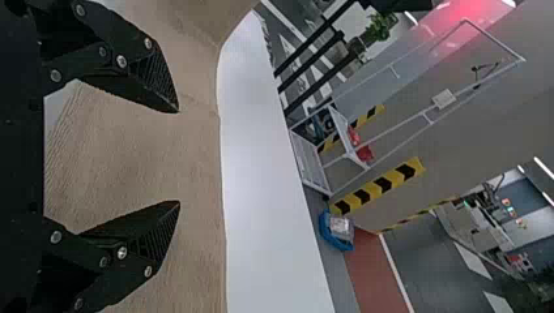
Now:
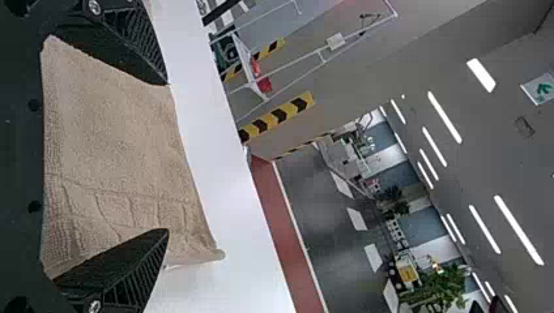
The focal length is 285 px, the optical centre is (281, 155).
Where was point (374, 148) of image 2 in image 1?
[513, 212]
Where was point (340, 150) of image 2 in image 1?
[464, 216]
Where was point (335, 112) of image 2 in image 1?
[452, 178]
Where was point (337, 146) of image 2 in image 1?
[460, 212]
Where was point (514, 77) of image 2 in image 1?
out of view
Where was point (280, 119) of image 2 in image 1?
[384, 188]
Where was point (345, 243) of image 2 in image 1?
out of view
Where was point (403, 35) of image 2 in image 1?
[538, 81]
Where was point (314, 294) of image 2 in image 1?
out of view
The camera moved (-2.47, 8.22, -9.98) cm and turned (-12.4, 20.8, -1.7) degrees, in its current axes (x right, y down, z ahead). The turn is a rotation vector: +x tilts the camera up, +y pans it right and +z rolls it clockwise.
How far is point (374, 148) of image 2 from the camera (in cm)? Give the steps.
Same point in image 1: (513, 212)
Lens distortion: small
Corrected for the turn = (513, 212) rotated by (12.4, -20.8, 1.7) degrees = (372, 149)
Disparity in x = 372 - 374 = -2 px, too small to triangulate
Depth ≈ 1303.9 cm
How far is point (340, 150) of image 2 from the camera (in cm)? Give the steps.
Same point in image 1: (464, 216)
Lens distortion: small
Corrected for the turn = (464, 216) rotated by (12.4, -20.8, 1.7) degrees = (338, 152)
Disparity in x = 338 - 340 = -2 px, too small to triangulate
Depth ≈ 702.2 cm
